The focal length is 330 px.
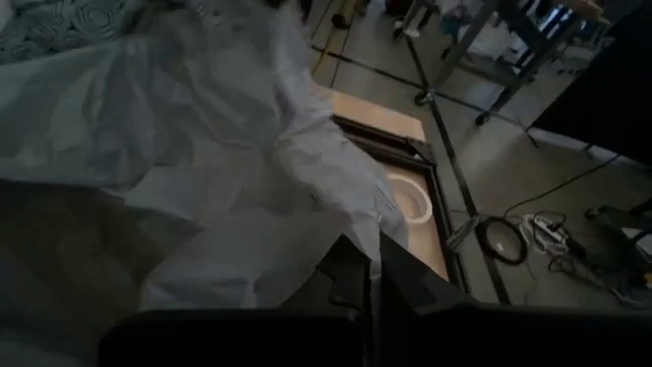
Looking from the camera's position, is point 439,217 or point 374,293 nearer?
point 374,293

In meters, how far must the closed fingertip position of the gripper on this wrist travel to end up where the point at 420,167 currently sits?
0.542

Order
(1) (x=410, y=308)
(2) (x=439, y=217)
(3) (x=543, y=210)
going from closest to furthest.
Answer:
1. (1) (x=410, y=308)
2. (2) (x=439, y=217)
3. (3) (x=543, y=210)

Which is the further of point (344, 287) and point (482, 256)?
point (482, 256)

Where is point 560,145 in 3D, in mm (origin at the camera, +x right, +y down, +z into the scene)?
(2118, -368, 2988)

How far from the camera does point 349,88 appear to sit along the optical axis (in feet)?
7.652

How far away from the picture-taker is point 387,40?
319.4cm

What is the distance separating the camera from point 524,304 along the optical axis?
61.65 inches

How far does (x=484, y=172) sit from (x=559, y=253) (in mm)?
644

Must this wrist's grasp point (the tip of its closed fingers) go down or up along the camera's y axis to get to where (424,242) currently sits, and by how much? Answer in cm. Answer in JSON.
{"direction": "down", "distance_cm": 7.1}

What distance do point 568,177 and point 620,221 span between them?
46.9cm

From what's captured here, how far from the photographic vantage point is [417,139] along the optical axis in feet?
2.207

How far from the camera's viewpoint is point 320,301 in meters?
0.061

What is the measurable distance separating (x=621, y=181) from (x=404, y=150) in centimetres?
338.8

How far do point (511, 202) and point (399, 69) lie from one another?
1.443 metres

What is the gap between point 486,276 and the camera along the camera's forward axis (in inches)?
62.74

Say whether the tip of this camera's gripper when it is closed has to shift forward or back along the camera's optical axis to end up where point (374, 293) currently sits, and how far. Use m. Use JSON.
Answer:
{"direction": "back", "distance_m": 0.027}

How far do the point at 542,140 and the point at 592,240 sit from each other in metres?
1.092

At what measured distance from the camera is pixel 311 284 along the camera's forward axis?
6.7 centimetres

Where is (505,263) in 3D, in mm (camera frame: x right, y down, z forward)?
(918, 402, 1701)

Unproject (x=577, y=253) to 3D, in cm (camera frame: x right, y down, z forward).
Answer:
(149.6, 40.6, 197.0)

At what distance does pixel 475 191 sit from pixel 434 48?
1.960m

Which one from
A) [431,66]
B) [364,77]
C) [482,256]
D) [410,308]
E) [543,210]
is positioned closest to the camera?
[410,308]

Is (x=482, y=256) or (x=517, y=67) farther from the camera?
(x=517, y=67)

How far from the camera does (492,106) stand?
273.5cm

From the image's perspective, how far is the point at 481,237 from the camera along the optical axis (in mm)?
1762

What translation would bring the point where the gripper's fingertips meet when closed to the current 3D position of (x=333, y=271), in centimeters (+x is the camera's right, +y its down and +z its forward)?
(-0.9, 0.1, -3.6)
